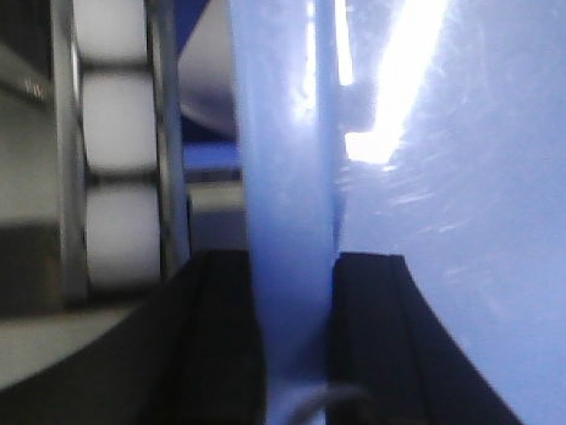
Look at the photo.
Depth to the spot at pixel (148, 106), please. 0.210 meters.
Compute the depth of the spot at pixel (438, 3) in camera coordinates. 0.142 meters.
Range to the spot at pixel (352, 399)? 0.074 meters.
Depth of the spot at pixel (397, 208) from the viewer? 0.164 meters.
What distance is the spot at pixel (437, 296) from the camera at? 0.176 meters.
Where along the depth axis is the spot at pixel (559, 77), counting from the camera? 0.150 meters.
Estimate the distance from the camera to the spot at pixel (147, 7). 0.211 meters.
